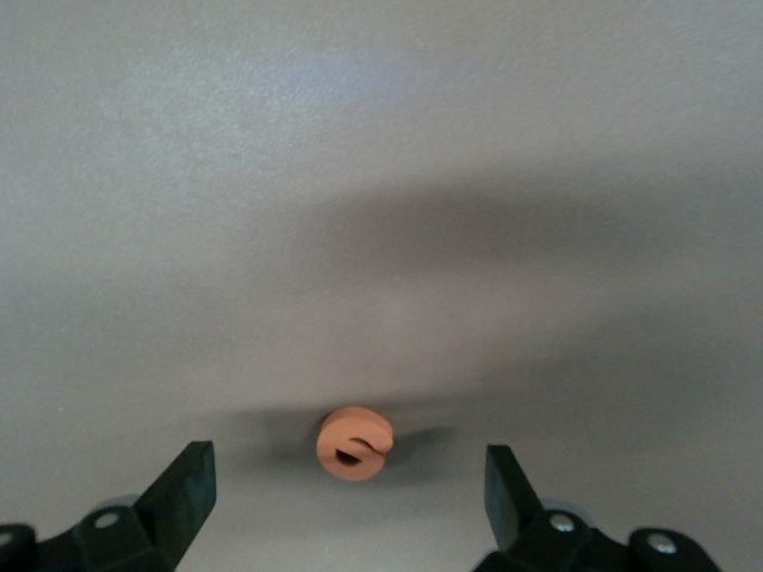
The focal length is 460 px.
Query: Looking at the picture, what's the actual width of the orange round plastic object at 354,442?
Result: 0.024 meters
